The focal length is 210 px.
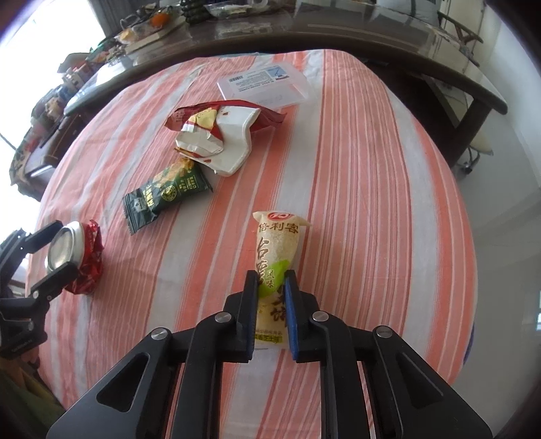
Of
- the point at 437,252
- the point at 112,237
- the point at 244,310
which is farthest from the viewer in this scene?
the point at 112,237

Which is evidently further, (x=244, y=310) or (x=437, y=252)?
(x=437, y=252)

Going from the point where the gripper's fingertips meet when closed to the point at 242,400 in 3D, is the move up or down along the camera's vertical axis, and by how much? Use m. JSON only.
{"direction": "down", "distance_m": 0.091}

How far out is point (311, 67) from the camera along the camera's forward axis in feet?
0.716

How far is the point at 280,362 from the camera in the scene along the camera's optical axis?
118 millimetres

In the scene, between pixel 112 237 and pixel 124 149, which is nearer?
pixel 112 237

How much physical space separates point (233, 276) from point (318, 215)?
76 millimetres

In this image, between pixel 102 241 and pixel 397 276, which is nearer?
pixel 397 276

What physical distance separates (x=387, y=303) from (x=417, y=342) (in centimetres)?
4.3

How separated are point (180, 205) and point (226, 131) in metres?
0.075

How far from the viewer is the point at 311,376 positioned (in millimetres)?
111

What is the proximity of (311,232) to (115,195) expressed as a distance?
0.209 m

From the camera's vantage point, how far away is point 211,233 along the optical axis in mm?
158

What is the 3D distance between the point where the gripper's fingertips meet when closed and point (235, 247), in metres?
0.039

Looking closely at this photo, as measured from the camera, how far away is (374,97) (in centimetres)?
18.2

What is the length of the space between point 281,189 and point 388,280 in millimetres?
106

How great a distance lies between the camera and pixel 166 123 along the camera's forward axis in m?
0.182

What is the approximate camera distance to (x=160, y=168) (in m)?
0.188

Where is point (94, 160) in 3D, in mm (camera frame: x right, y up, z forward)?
(-261, 94, 221)

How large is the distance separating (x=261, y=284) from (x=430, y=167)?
182 millimetres

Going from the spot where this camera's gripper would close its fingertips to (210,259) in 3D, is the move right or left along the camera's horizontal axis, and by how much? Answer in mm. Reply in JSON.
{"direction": "left", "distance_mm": 44}

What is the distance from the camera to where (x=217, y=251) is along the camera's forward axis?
0.152 m

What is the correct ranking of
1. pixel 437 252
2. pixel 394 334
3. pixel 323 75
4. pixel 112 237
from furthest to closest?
1. pixel 323 75
2. pixel 112 237
3. pixel 437 252
4. pixel 394 334

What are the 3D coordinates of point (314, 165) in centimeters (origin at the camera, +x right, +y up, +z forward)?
(3.8, 4.8, 16.7)

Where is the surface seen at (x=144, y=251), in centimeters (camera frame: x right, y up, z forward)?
(-10.8, -2.4, 15.8)

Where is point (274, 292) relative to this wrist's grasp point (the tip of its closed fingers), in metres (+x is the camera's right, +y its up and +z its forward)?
(0.002, -0.001, -0.019)

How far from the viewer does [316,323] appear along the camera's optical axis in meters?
0.074
